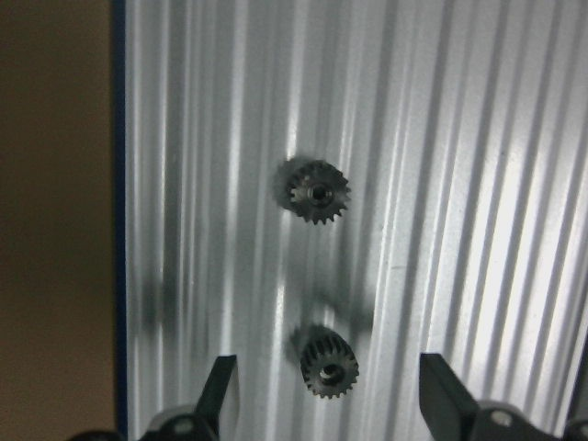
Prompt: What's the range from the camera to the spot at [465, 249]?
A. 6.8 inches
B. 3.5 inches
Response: A

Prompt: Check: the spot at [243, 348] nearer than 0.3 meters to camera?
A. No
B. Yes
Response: B

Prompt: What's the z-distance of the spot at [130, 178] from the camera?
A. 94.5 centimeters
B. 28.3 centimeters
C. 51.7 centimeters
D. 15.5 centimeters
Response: D

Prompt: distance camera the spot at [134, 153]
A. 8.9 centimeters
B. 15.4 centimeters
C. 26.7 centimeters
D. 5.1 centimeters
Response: B

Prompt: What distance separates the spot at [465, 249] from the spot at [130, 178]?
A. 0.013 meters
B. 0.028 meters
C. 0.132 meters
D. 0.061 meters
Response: C

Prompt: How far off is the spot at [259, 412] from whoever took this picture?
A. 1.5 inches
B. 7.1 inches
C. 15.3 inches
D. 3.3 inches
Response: B

